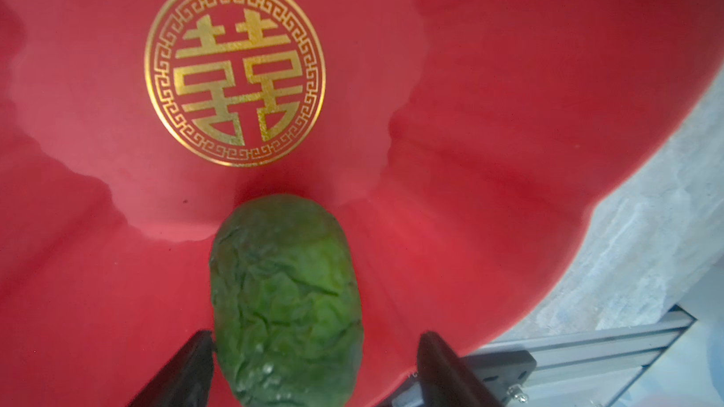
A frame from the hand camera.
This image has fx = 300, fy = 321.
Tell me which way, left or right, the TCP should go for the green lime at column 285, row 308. left
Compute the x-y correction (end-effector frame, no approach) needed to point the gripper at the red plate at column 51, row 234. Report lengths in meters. left 0.097 metres, then up 0.024 metres
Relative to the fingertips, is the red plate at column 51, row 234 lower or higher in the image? higher
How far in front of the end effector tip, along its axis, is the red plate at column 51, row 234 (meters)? roughly 0.023 metres
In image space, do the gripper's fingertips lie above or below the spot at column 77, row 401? above
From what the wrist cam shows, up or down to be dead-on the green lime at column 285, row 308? up
